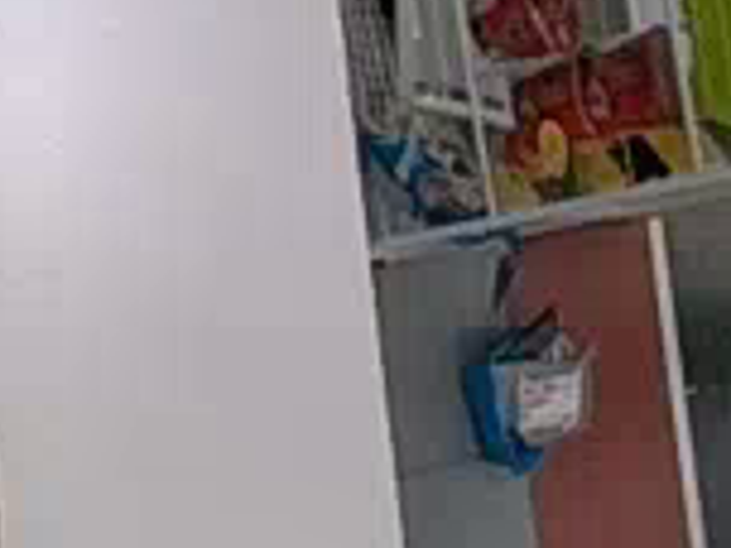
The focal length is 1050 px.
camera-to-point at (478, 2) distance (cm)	141.0
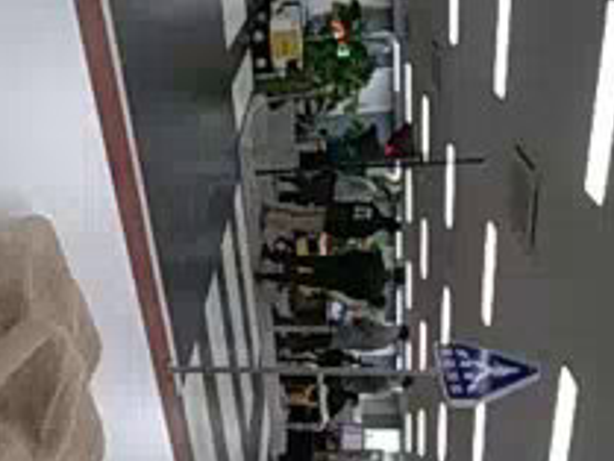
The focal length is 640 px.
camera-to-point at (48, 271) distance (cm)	44.0
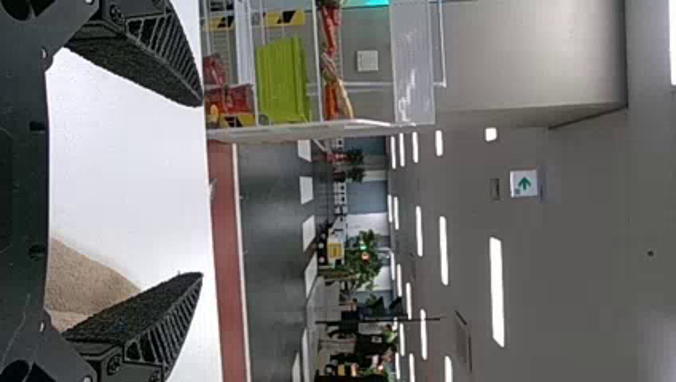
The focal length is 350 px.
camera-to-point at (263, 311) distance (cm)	367.9
